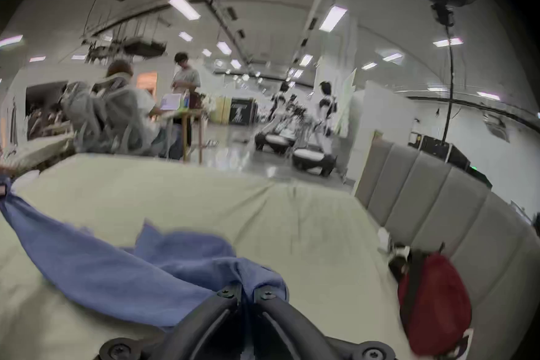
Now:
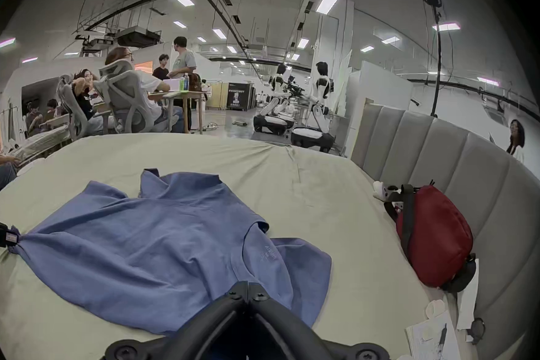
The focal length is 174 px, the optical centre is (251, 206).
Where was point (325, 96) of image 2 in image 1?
[328, 117]
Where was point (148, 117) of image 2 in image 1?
[144, 137]
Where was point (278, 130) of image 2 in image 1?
[279, 149]
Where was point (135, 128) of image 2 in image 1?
[132, 147]
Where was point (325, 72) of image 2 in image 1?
[328, 92]
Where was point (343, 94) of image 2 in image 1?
[346, 114]
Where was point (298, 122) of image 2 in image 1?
[300, 140]
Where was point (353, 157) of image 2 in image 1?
[357, 193]
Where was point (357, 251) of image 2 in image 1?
[353, 332]
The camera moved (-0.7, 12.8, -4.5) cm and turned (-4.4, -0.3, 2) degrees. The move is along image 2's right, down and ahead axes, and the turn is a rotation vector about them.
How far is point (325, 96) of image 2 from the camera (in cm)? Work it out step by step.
In image 1: (328, 117)
Lens distortion: too large to triangulate
Estimated depth ≈ 225.5 cm
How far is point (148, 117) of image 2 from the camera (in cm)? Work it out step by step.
In image 1: (144, 137)
Lens distortion: too large to triangulate
Estimated depth ≈ 110.4 cm
